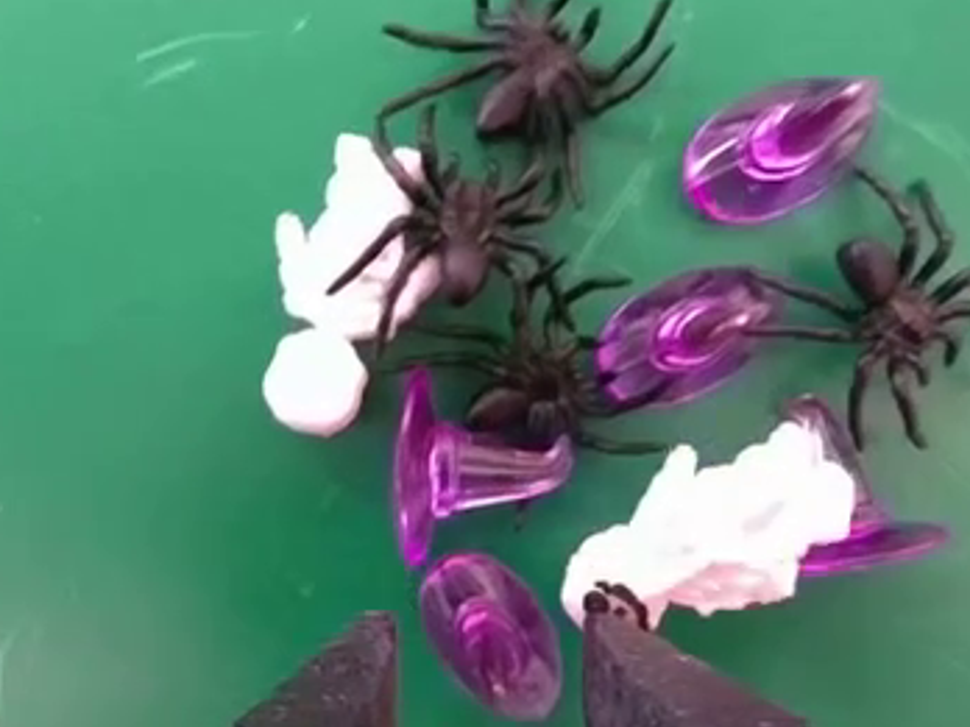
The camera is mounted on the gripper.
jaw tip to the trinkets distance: 4.6 centimetres.
